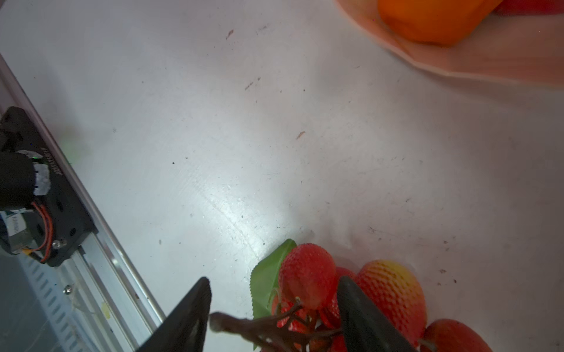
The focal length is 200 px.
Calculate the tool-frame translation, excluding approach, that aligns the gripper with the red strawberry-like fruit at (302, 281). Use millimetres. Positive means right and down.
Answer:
(20, 22)
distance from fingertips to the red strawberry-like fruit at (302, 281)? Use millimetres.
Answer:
35
